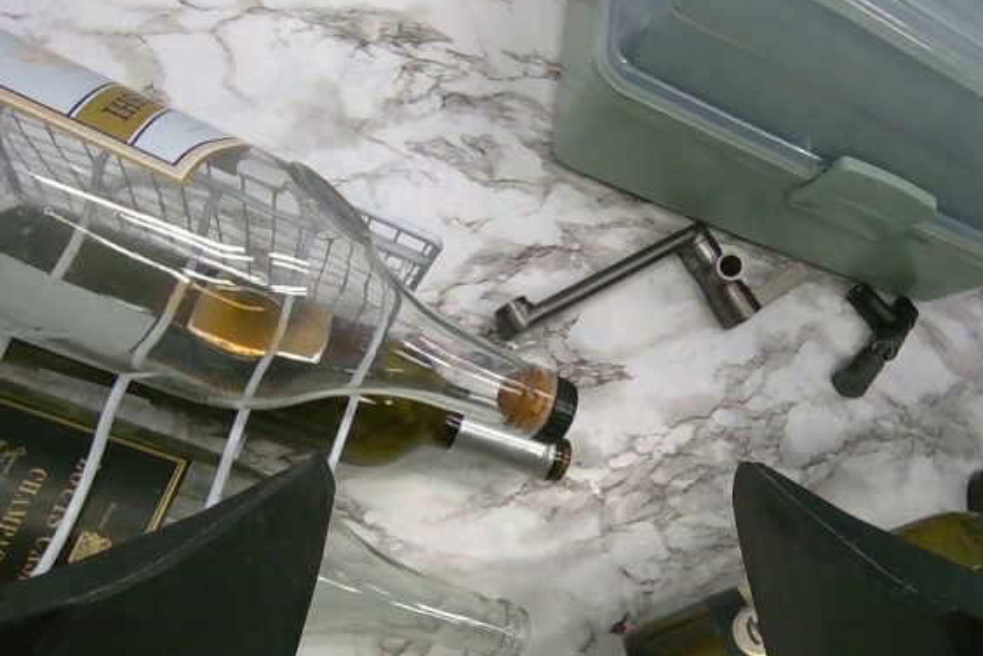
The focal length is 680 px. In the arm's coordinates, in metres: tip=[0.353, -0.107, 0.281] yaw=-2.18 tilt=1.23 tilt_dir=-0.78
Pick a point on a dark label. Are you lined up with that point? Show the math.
Dark label: pixel (733, 613)
Going straight down, the gripper lands at: (358, 555)
Gap right in the picture ≈ 0.176 m
Gap up in the picture ≈ -0.027 m
Picture right, in the arm's axes = (cos(yaw), sin(yaw)) = (cos(-2.18), sin(-2.18)) = (-0.572, -0.820)
Picture up, in the arm's axes = (-sin(yaw), cos(yaw)) = (0.820, -0.572)
Move = gap right × picture right + gap up × picture up = 0.176 × (-0.572, -0.820) + (-0.027) × (0.820, -0.572) = (-0.123, -0.129) m
Target = tip + move = (0.353, -0.107) + (-0.123, -0.129) = (0.230, -0.236) m
Length of the move = √((-0.123)² + (-0.129)²) = 0.178 m
Lined up (within 0.02 m)? 0.178 ≥ 0.02, so no
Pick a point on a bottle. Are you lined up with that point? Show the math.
Bottle: pixel (183, 260)
Going straight down, the gripper lands at: (358, 555)
Gap right in the picture ≈ -0.084 m
Gap up in the picture ≈ 0.079 m
Picture right, in the arm's axes = (cos(yaw), sin(yaw)) = (cos(-2.18), sin(-2.18)) = (-0.572, -0.820)
Picture up, in the arm's axes = (-sin(yaw), cos(yaw)) = (0.820, -0.572)
Move = gap right × picture right + gap up × picture up = -0.084 × (-0.572, -0.820) + 0.079 × (0.820, -0.572) = (0.113, 0.024) m
Target = tip + move = (0.353, -0.107) + (0.113, 0.024) = (0.466, -0.083) m
Length of the move = √(0.113² + 0.024²) = 0.116 m
Lined up (within 0.02 m)? 0.116 ≥ 0.02, so no
